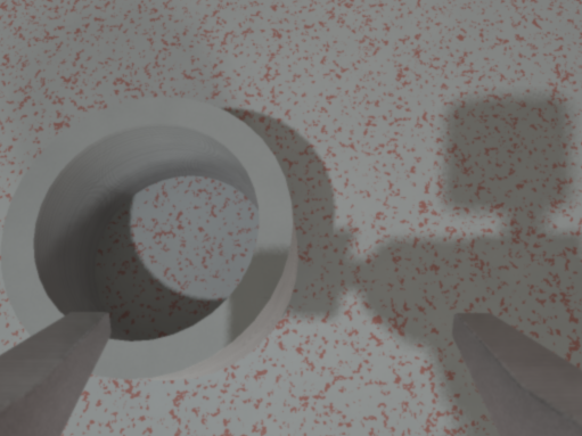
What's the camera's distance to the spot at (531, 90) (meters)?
0.227
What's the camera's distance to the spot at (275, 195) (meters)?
0.165
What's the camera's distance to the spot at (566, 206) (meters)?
0.208
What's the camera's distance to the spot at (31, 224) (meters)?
0.166
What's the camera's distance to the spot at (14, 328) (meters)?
0.204
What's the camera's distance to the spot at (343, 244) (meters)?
0.208
